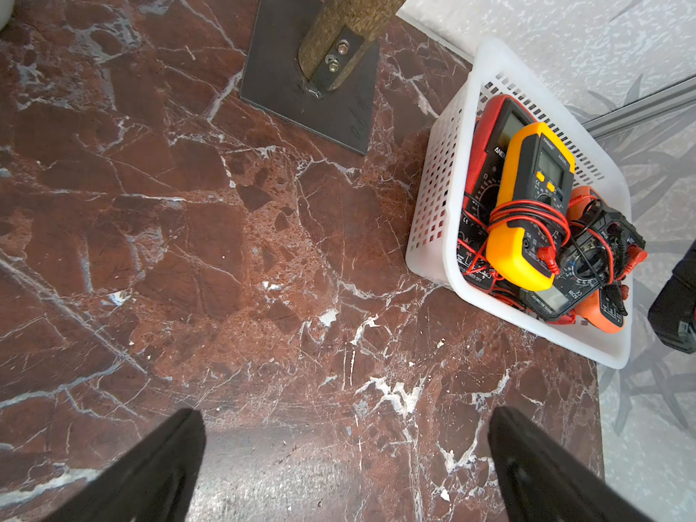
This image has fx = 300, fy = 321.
<question>closest to cam between the multimeter at pixel 539,170 and the white perforated basket?</question>
<answer>the multimeter</answer>
<question>Let me check the distance from the multimeter at pixel 539,170 to the white perforated basket at pixel 500,74.</question>
<answer>136 millimeters</answer>
<question>I need the length of the multimeter at pixel 539,170.</question>
<answer>146 millimeters</answer>
